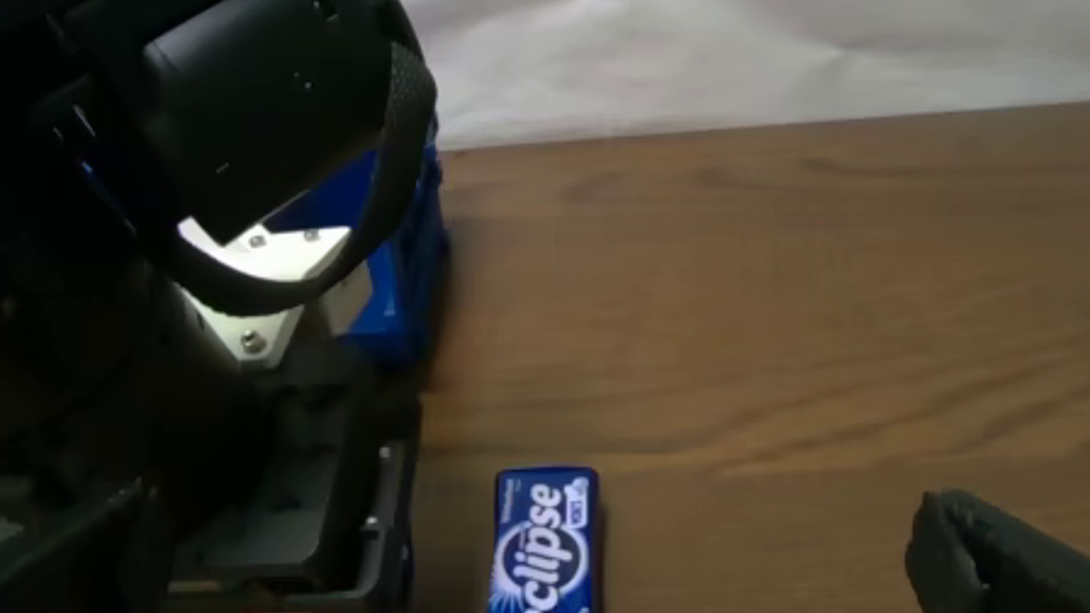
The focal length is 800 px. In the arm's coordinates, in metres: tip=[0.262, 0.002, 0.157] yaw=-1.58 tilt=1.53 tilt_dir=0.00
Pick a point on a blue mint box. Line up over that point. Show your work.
Blue mint box: pixel (543, 604)
Going straight down, the gripper lands: below the image
Offset right in the image ~ -0.019 m
Offset up in the image ~ 0.089 m
Image right, in the arm's axes = (cos(yaw), sin(yaw)) = (cos(-1.58), sin(-1.58)) = (-0.009, -1.000)
Image up, in the arm's axes = (-sin(yaw), cos(yaw)) = (1.000, -0.009)
Move = offset right * image right + offset up * image up = -0.019 * (-0.009, -1.000) + 0.089 * (1.000, -0.009) = (0.089, 0.018) m
New position = tip + move = (0.262, 0.002) + (0.089, 0.018) = (0.351, 0.020) m
Distance to move = sqrt(0.089**2 + 0.018**2) = 0.091 m
Lined up before the move (within 0.02 m)? 0.091 >= 0.02, so no
